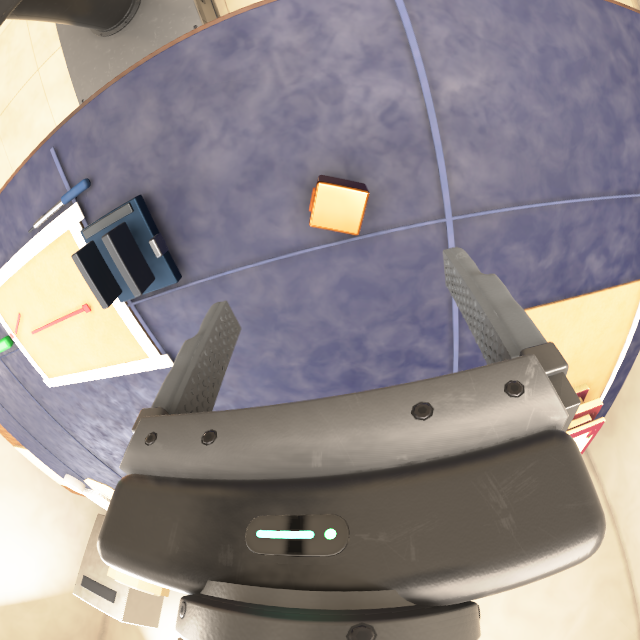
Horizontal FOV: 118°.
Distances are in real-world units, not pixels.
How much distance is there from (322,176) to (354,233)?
7.8cm

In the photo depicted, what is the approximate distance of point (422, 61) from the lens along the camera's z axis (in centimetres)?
25.4

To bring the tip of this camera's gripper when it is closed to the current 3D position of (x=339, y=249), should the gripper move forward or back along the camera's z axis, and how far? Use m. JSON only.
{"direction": "forward", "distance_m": 0.259}

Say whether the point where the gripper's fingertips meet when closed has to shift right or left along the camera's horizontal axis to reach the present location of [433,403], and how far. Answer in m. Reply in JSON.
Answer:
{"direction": "right", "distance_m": 0.017}

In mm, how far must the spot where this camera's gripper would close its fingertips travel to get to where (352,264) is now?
281

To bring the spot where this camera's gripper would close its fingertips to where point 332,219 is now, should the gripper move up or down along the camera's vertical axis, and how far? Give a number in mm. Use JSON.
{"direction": "up", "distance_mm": 99}

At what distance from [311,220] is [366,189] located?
72 millimetres

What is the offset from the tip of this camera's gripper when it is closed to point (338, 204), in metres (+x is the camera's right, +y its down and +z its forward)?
(0.013, -0.113, 0.175)

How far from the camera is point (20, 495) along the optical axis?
1.419 metres

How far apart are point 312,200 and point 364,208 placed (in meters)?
0.063

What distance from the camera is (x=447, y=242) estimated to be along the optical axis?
39.6cm

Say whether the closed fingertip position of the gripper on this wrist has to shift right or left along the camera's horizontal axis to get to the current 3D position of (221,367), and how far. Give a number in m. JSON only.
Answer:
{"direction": "left", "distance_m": 0.053}

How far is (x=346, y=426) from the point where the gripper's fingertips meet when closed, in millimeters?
98

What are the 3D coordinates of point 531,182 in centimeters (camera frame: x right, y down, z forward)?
(29.0, -18.9, 33.0)

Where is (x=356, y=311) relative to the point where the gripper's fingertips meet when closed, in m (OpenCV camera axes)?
(0.048, 0.001, 0.318)

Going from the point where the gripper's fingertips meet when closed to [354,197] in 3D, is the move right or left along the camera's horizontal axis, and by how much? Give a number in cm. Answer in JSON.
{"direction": "right", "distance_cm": 3.1}

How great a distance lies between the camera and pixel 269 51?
25.9 cm

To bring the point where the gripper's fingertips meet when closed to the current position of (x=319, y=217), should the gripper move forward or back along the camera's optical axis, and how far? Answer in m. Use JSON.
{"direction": "forward", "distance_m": 0.185}

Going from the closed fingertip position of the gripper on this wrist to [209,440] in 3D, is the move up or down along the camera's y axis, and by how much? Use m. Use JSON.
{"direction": "down", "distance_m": 0.044}

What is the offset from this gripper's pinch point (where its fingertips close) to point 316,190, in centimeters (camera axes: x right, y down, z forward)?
(-1.1, -12.7, 16.7)
